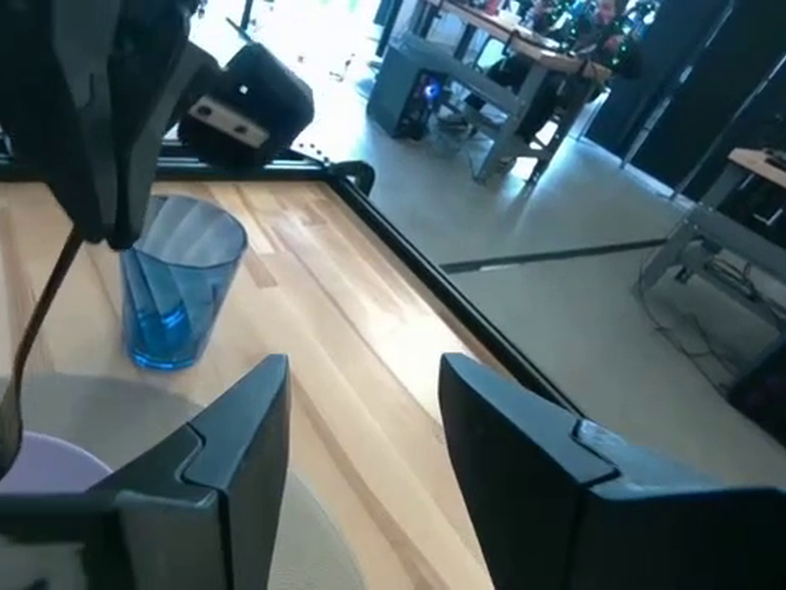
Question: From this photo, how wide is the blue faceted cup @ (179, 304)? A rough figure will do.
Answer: roughly 7 cm

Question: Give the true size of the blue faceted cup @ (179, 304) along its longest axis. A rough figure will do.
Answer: roughly 13 cm

